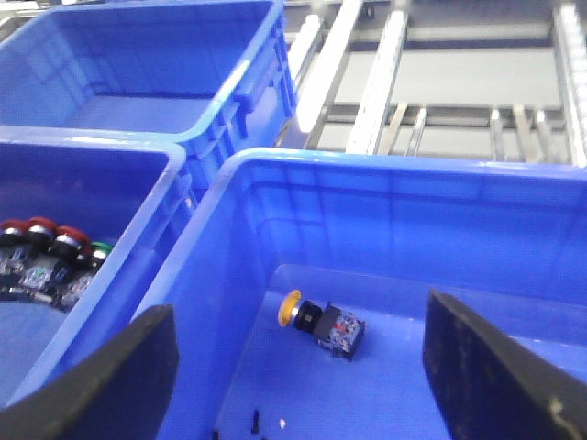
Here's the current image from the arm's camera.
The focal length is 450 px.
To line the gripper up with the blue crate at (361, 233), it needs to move 0.063 metres to the right.
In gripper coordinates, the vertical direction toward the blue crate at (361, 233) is down.
